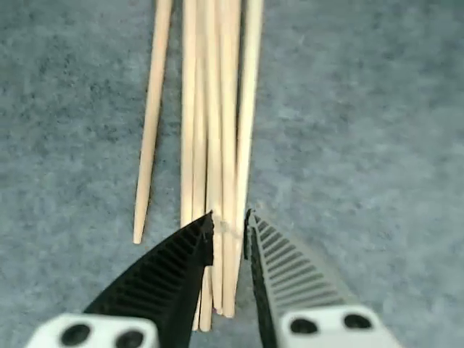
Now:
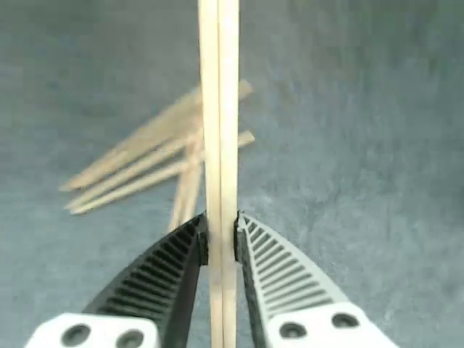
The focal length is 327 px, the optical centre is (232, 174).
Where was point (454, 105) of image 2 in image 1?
out of view
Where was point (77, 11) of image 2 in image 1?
out of view
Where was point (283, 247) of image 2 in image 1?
on the gripper
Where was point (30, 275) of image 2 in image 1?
out of view
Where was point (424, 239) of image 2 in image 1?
out of view
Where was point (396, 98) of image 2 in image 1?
out of view
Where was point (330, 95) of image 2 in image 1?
out of view
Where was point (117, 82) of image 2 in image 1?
out of view
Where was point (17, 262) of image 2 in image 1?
out of view
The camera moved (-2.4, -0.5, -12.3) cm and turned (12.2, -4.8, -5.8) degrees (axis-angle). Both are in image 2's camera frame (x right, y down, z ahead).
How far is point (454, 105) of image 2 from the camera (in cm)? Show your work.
In image 1: out of view, so can't triangulate
Estimated depth ≈ 23.1 cm
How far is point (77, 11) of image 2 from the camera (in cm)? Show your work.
In image 1: out of view, so can't triangulate
Estimated depth ≈ 29.2 cm
